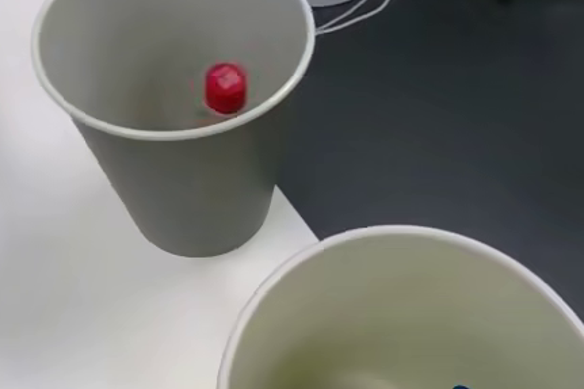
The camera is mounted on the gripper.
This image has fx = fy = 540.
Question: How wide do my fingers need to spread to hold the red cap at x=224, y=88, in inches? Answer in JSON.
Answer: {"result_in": 1.2}

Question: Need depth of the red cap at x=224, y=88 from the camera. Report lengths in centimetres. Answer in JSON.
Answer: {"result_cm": 40.6}

